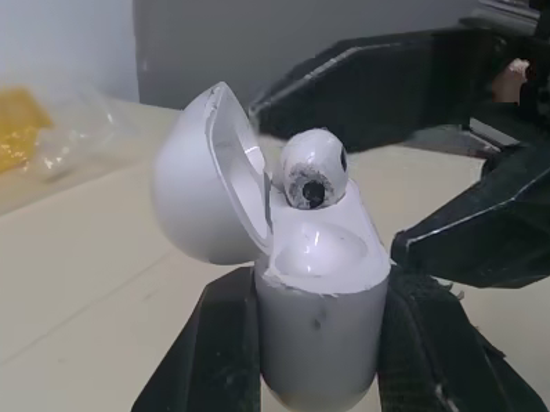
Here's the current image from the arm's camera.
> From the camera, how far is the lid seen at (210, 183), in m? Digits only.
0.078
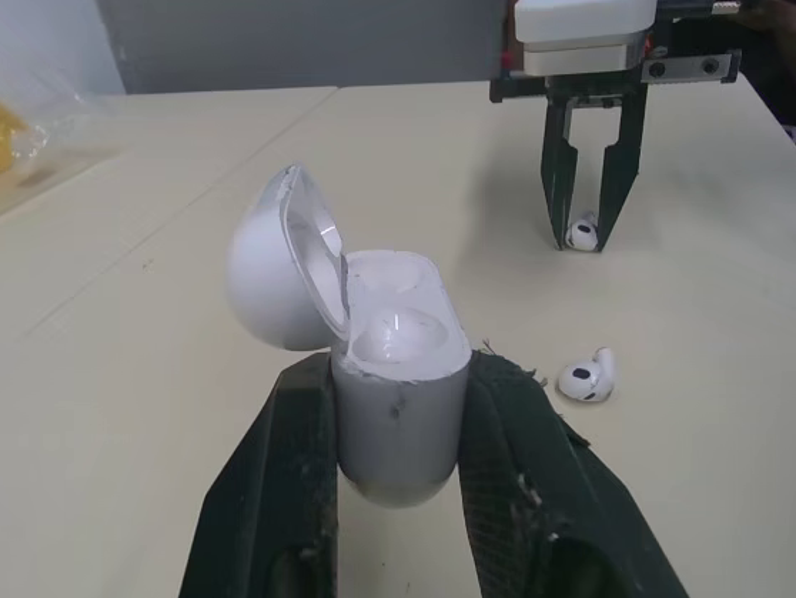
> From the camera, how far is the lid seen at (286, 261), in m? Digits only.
0.080
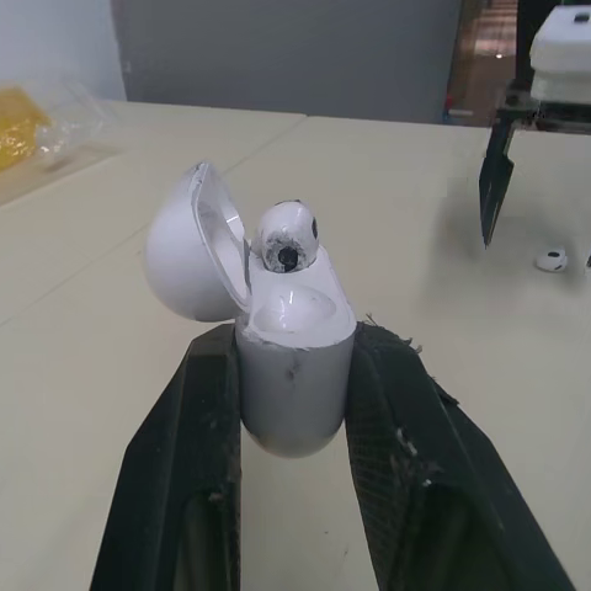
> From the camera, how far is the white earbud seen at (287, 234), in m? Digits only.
0.084
